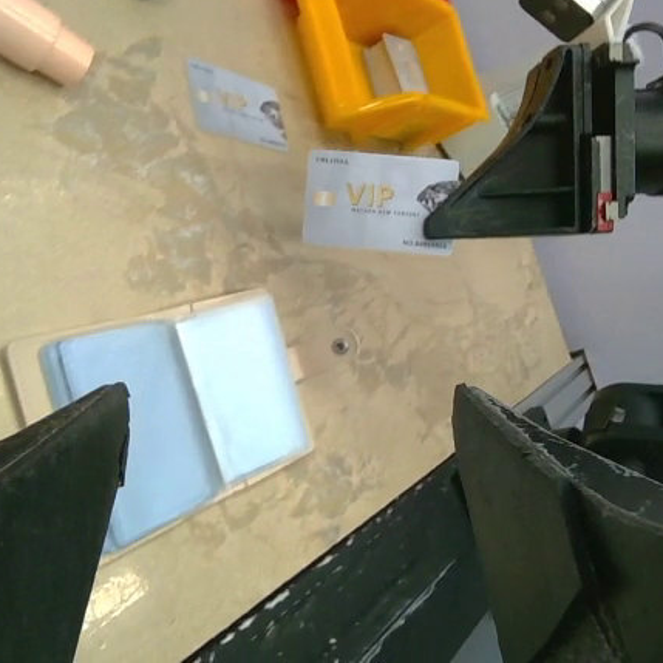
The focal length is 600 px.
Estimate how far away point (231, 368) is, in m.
0.327
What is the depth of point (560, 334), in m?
0.767
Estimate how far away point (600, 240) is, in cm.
75.1
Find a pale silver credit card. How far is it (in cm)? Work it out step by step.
Position in the image: (368, 200)
Opposite edges: (307, 196), (436, 206)
Size in the image = sqrt((436 - 307)^2 + (206 - 196)^2) = 129 px
Physical size ≈ 7.3 cm
Distance from the camera = focal length * physical size / size in the image = 600 * 7.3 / 129 = 34.0 cm
